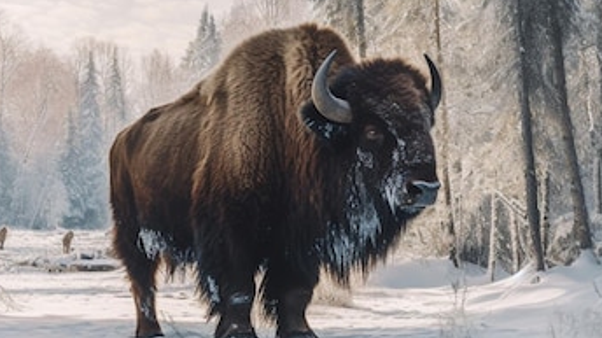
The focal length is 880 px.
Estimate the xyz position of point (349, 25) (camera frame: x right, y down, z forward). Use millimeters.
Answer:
(1400, -4217, 26231)

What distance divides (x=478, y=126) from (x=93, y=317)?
15499mm

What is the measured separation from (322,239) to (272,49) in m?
2.01

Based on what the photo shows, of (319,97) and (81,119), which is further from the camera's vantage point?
(81,119)

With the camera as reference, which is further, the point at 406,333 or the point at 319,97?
the point at 406,333

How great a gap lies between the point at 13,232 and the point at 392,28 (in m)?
37.2

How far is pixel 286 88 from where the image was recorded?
8329mm

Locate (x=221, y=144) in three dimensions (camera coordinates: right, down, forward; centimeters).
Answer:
(-74, -23, 822)

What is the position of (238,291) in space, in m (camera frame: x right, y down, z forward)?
(-0.55, 1.08, 7.77)

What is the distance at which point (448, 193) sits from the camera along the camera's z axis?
2426 centimetres

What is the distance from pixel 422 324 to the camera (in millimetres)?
10799

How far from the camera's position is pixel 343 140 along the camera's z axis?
7.71m

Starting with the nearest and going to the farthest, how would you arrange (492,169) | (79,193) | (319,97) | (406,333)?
(319,97) → (406,333) → (492,169) → (79,193)

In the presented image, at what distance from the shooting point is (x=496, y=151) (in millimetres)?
22461

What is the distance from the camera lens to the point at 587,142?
3291 cm

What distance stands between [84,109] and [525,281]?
5805cm

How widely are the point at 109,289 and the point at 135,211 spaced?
9856 mm

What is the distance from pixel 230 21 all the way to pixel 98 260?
1766 cm

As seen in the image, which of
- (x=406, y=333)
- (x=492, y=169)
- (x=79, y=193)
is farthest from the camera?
(x=79, y=193)

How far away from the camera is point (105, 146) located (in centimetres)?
7359

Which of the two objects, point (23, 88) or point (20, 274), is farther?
point (23, 88)

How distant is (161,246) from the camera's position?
913cm

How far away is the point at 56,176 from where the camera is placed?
65.6 metres
